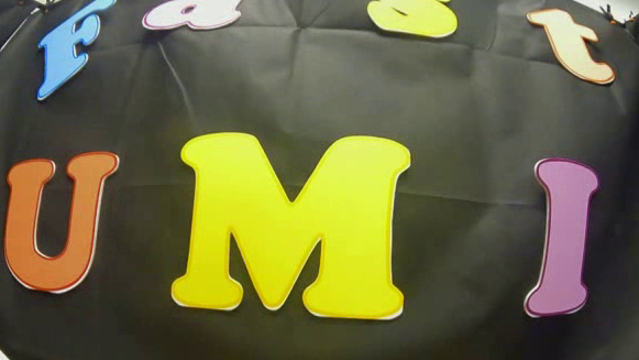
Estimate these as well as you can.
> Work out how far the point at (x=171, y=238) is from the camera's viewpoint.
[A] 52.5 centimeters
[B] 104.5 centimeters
[A]
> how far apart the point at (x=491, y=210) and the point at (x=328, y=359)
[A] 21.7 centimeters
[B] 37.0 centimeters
[B]
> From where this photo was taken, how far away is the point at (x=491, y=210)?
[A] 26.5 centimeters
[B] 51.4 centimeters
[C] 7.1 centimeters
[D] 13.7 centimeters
[B]
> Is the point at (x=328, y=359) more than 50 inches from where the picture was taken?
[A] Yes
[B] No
[B]
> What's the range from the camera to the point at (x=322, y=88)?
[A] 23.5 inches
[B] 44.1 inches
[A]
